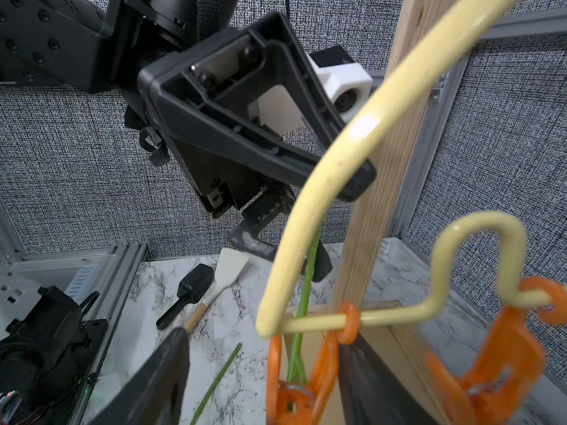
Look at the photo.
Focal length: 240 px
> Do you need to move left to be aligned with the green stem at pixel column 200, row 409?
Yes.
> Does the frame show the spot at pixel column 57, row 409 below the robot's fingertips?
Yes.
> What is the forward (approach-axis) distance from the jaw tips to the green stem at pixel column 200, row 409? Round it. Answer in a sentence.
The remaining forward travel before the fingers are even with the green stem at pixel column 200, row 409 is 12 centimetres.
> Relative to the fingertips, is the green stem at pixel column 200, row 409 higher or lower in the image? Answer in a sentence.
In the image, the green stem at pixel column 200, row 409 appears lower than the fingertips.
